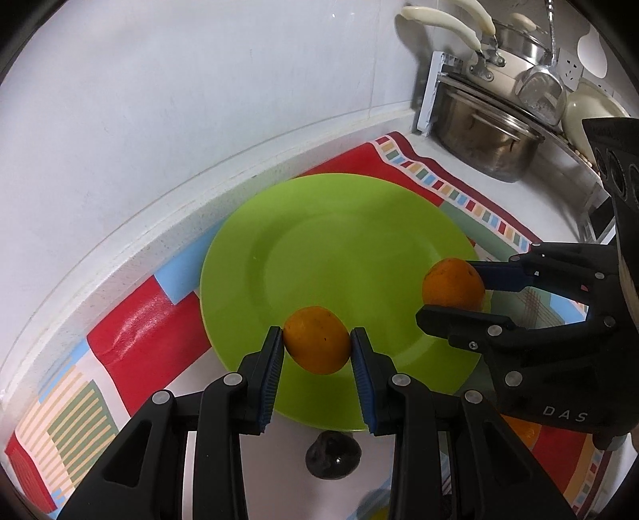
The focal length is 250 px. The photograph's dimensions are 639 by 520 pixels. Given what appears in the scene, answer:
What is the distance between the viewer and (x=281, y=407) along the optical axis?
0.116m

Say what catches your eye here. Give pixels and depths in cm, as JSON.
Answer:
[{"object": "small orange", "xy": [318, 339], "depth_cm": 10.4}, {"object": "dark fruit", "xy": [333, 455], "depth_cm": 9.6}, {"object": "green plate", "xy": [320, 239], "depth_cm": 19.8}]

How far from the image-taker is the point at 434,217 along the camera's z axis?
0.203m

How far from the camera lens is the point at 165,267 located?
6.53 inches

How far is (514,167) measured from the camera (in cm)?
27.0

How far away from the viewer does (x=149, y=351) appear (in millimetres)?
142

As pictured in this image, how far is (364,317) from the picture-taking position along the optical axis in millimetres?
162

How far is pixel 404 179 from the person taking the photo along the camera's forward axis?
262mm

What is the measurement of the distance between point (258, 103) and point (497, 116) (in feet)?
1.029

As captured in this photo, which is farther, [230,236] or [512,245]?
[512,245]

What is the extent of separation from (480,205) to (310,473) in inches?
12.71

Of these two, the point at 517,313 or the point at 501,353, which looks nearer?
the point at 501,353

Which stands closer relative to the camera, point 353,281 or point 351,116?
point 353,281

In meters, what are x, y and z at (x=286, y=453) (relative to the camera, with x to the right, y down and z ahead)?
(-0.018, 0.107, 0.115)

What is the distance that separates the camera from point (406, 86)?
28.8cm

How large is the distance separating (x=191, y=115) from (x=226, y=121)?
1.24 inches

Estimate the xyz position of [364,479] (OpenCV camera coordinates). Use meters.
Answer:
(0.028, 0.123, 0.105)

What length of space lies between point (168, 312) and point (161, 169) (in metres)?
0.105
